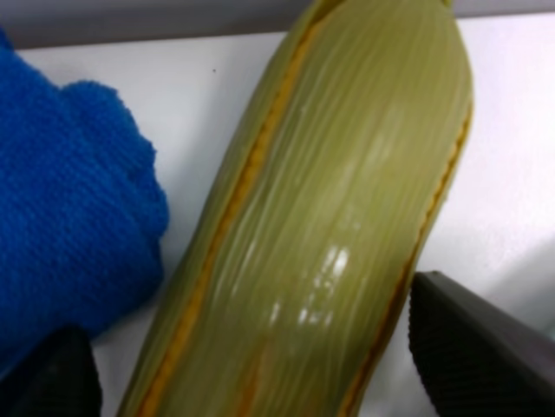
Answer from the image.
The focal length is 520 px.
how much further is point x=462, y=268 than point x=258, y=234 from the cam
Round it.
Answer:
I'd say 5 cm.
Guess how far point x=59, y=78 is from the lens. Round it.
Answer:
Roughly 15 cm.
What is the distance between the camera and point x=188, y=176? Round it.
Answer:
The depth is 15 cm.
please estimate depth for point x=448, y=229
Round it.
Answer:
Approximately 14 cm.
